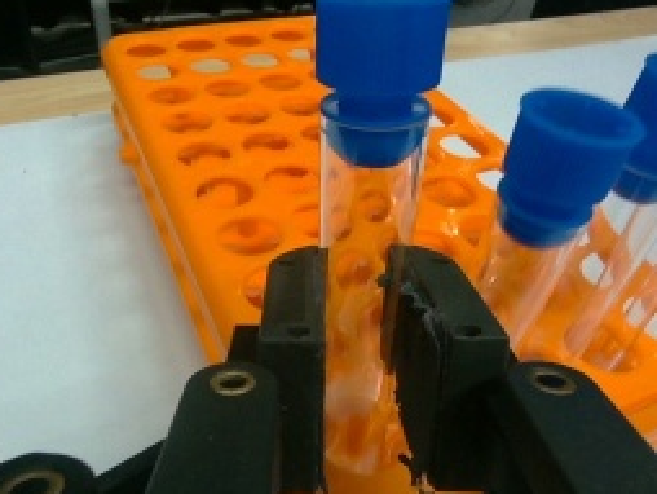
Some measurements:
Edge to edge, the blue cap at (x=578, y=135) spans 1.4 cm.
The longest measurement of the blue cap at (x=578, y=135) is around 2.3 cm.
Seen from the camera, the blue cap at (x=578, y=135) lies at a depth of 7.3 cm.
